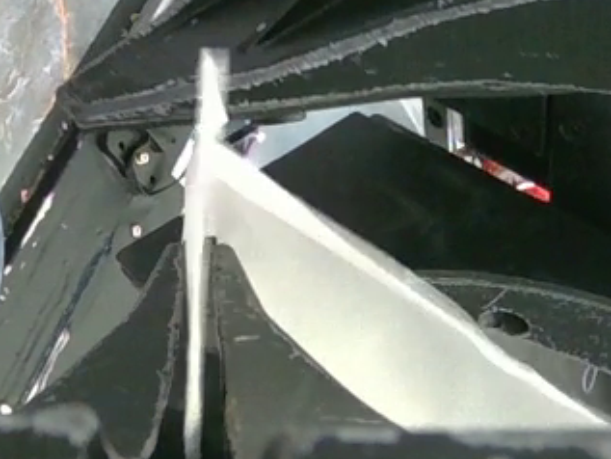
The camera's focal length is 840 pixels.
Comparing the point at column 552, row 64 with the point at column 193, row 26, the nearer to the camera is the point at column 552, row 64.
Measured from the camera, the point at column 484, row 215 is 18 cm away.
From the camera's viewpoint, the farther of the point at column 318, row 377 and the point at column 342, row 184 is the point at column 342, row 184.
